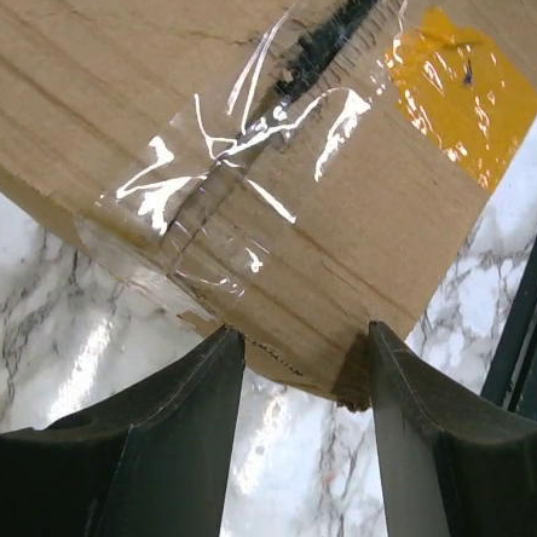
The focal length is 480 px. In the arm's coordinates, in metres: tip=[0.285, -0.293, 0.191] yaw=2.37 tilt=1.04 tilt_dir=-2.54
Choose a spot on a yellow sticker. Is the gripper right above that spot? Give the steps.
Yellow sticker: pixel (465, 96)
Where the gripper would land: (304, 331)
Offset right in the image ≈ 0.058 m
Offset up in the image ≈ 0.084 m
Image right, in the arm's axes = (cos(yaw), sin(yaw)) = (cos(2.37), sin(2.37)) = (-0.717, 0.697)
Image up, in the arm's axes = (-sin(yaw), cos(yaw)) = (-0.697, -0.717)
Move = offset right × image right + offset up × image up = 0.058 × (-0.717, 0.697) + 0.084 × (-0.697, -0.717) = (-0.100, -0.020) m
New position = tip + move = (0.285, -0.293) + (-0.100, -0.020) = (0.185, -0.313) m
Length of the move = √((-0.100)² + (-0.020)²) = 0.102 m
Lined up (within 0.02 m)? 0.102 ≥ 0.02, so no
